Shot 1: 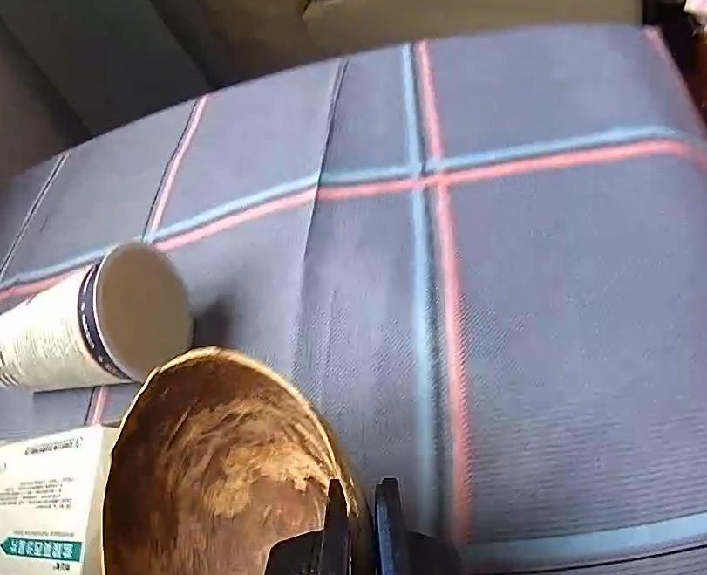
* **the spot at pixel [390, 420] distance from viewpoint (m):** 0.171
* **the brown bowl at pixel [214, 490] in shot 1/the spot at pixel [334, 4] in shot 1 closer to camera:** brown bowl at pixel [214, 490] in shot 1
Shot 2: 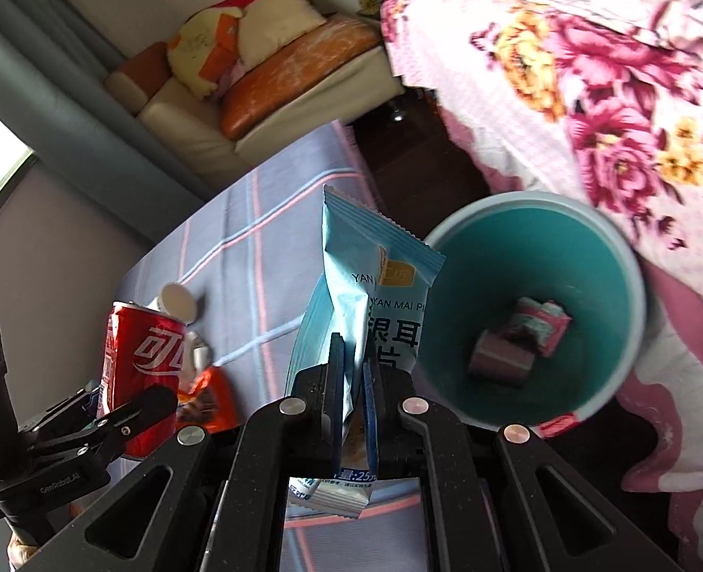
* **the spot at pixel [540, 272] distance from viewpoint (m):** 0.377
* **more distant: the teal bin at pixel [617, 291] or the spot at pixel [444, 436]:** teal bin at pixel [617, 291]
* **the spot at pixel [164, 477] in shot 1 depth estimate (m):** 0.151
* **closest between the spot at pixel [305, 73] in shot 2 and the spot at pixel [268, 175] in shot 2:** spot at pixel [268, 175] in shot 2
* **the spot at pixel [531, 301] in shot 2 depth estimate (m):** 0.432
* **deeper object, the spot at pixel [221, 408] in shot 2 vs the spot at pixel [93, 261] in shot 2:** spot at pixel [93, 261] in shot 2
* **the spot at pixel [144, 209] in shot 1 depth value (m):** 0.307
